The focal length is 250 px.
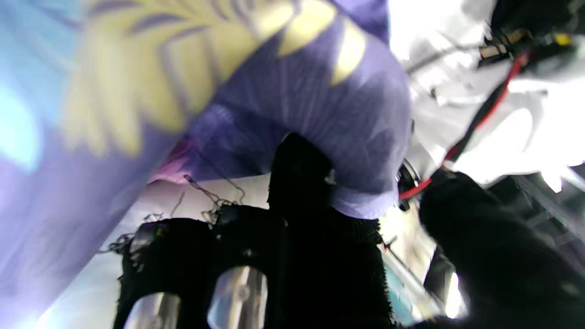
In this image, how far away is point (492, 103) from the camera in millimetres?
207

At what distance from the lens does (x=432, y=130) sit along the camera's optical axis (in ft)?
0.797

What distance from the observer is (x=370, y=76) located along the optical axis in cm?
8.0

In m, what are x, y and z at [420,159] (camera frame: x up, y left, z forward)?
(0.007, -0.128, 0.237)

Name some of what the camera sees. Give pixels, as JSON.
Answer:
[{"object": "pillowcase", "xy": [297, 92]}]

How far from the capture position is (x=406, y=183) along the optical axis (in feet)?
0.813

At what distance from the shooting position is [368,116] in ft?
0.277

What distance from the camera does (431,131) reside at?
0.243m

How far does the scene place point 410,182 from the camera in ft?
0.805

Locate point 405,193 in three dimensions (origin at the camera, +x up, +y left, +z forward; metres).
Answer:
(-0.026, -0.117, 0.245)

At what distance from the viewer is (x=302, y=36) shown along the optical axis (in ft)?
0.246
